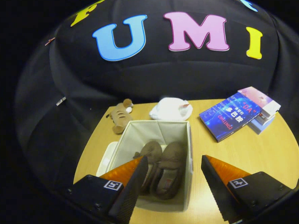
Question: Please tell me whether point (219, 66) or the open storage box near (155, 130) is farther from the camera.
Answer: point (219, 66)

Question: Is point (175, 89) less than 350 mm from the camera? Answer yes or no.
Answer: no

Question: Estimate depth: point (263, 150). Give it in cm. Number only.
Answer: 23

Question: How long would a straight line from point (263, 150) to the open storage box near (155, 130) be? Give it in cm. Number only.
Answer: 46

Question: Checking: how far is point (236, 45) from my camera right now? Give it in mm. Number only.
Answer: 378

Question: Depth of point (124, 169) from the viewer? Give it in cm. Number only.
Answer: 11

